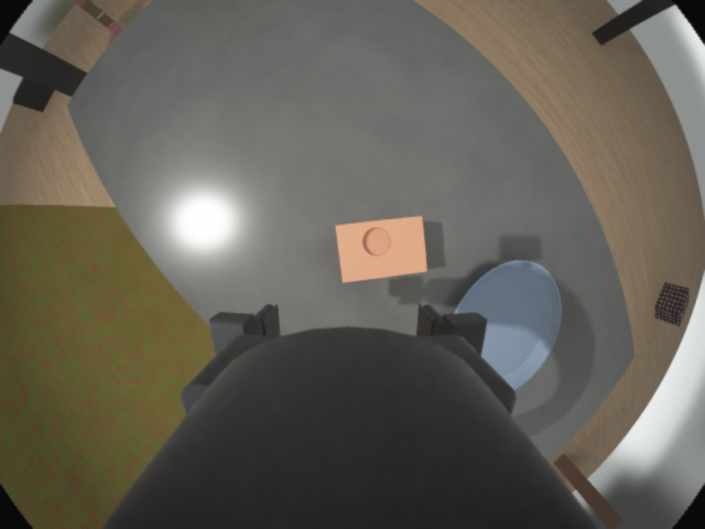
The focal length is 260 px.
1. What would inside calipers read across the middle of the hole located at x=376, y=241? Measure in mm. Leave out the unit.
26
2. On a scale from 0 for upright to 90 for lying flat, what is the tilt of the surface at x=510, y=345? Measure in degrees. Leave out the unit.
90
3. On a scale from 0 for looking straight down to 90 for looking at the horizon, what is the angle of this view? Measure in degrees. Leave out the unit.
8
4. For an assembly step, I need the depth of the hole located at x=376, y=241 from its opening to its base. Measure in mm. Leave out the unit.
7
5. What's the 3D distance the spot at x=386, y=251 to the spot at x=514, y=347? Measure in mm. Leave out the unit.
266
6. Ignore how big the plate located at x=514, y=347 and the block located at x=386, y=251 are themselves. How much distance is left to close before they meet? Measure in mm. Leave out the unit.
75
